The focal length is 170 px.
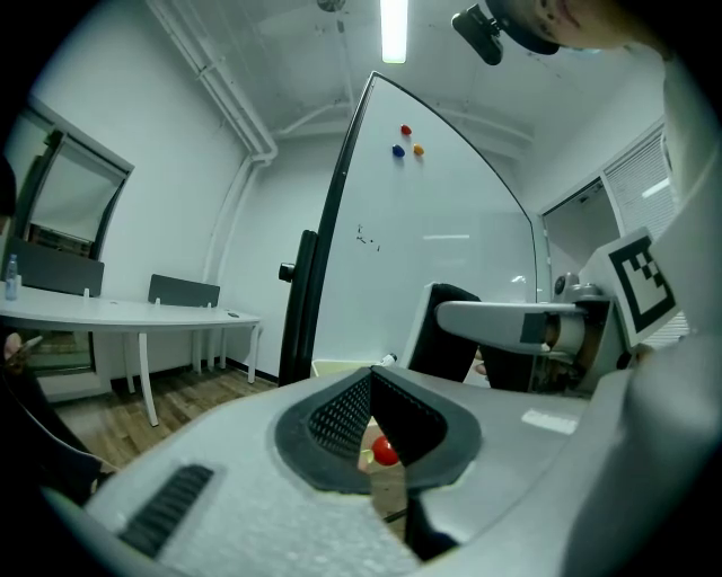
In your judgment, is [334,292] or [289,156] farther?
[289,156]

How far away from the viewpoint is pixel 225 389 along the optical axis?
4.162ft

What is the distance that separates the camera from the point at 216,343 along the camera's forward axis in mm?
1587

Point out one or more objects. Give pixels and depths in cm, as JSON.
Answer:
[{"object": "held eraser", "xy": [446, 333], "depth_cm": 12.8}]

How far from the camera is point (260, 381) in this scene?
5.464 ft

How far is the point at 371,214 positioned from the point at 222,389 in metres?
2.103

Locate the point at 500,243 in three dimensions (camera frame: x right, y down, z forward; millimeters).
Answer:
(463, -142, 486)

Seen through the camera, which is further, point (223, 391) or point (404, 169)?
point (223, 391)

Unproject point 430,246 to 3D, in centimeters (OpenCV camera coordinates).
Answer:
(12.7, -7.6, 31.5)

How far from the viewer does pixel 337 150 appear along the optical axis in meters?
1.866

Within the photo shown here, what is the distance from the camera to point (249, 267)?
1763mm

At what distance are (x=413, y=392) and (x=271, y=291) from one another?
198.4cm

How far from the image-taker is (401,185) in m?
0.291

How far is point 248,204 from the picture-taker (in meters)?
1.820

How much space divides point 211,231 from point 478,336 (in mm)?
2363

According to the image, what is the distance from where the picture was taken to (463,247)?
1.208ft

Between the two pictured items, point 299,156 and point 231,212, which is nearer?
point 231,212

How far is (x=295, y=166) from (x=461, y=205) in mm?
2313
